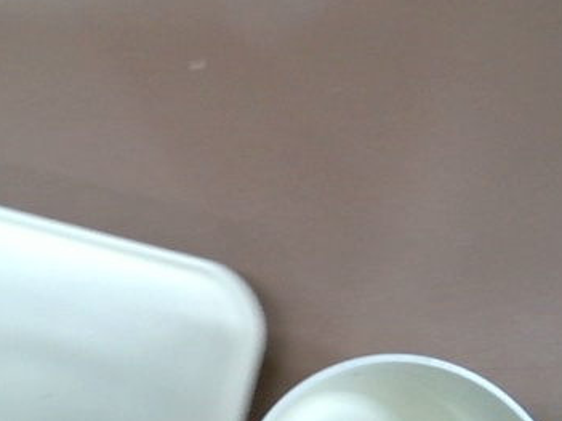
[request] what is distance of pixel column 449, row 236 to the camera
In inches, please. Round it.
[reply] 11 inches
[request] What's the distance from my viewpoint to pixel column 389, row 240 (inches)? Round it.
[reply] 11 inches
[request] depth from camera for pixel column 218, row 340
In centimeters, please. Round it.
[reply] 26 centimeters
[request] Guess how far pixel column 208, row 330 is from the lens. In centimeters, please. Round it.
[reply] 26 centimeters
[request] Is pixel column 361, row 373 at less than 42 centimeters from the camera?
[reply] yes
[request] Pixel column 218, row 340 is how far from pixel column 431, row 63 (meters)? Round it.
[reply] 0.16 meters
